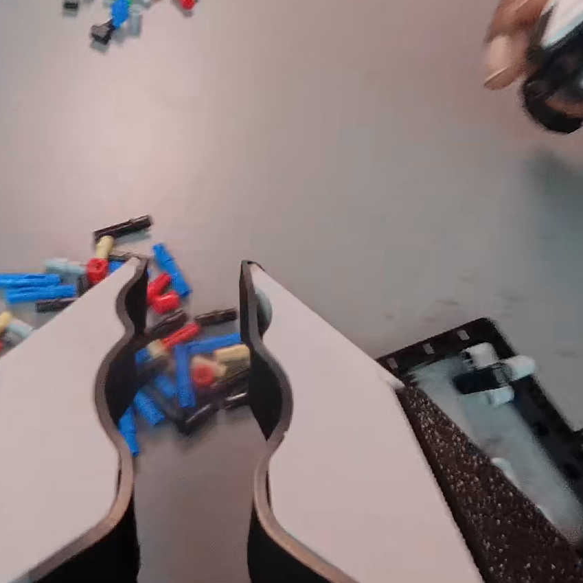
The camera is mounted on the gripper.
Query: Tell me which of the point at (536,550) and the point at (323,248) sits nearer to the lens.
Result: the point at (536,550)
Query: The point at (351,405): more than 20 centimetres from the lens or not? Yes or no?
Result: no
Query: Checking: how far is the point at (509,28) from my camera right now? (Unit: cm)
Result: 21.4 centimetres
